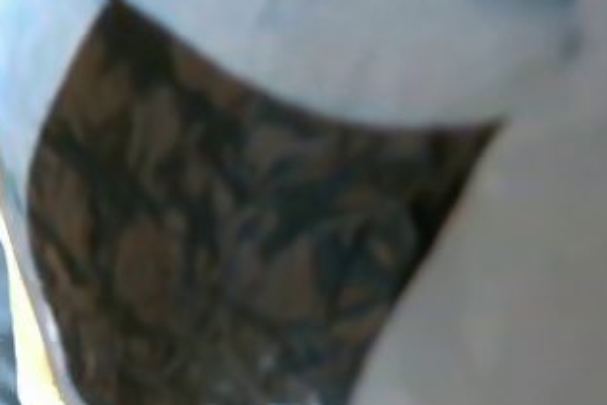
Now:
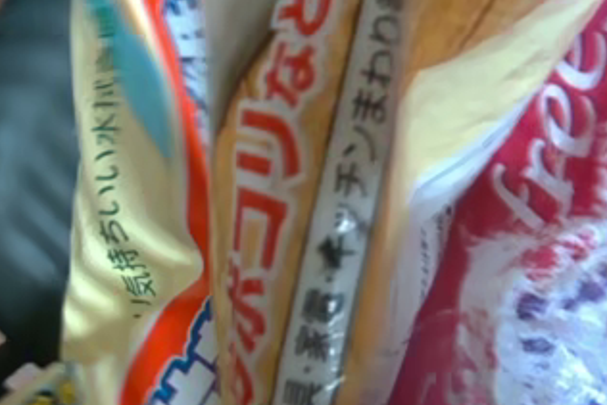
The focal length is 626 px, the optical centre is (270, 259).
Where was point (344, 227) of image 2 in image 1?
out of view
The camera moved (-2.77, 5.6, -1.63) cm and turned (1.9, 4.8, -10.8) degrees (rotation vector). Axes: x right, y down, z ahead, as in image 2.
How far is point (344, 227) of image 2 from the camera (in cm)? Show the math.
Match in image 1: out of view, so can't triangulate
Estimated depth ≈ 7.3 cm
